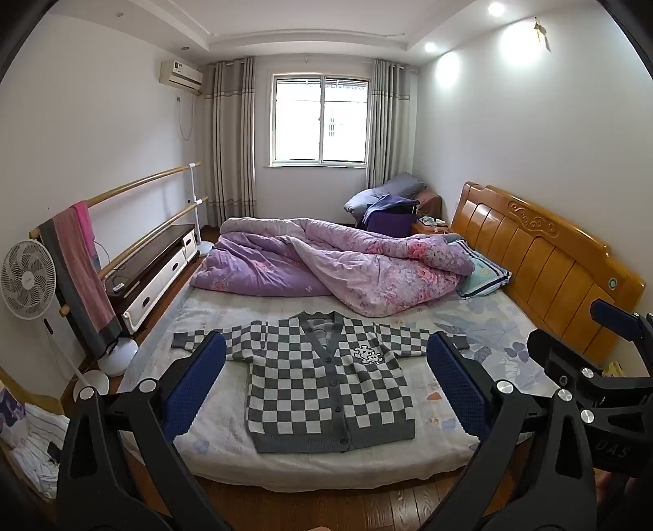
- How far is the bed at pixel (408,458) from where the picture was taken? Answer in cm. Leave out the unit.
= 56
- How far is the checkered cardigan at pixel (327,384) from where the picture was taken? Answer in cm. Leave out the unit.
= 81
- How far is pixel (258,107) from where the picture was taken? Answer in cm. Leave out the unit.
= 296
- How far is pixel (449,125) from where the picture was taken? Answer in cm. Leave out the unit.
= 220
